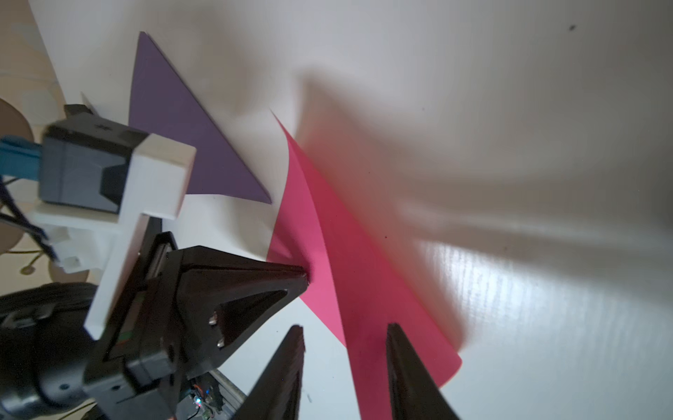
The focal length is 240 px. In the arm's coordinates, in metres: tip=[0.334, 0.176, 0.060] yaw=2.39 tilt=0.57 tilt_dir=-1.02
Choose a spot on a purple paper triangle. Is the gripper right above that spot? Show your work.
Purple paper triangle: at (167, 111)
Going straight down, the gripper lands at: (375, 294)
Offset right in the image ≈ -0.220 m
Offset up in the image ≈ 0.087 m
Image right, in the arm's axes = (cos(yaw), sin(yaw)) = (cos(2.39), sin(2.39)) = (-0.731, 0.683)
Image up, in the arm's axes = (-sin(yaw), cos(yaw)) = (-0.683, -0.731)
Move = offset right * image right + offset up * image up = -0.220 * (-0.731, 0.683) + 0.087 * (-0.683, -0.731) = (0.101, -0.214) m
New position = tip + move = (0.334, 0.176) + (0.101, -0.214) = (0.435, -0.038) m
Length of the move = sqrt(0.101^2 + (-0.214)^2) = 0.237 m
Lined up (within 0.02 m)? 0.237 >= 0.02, so no
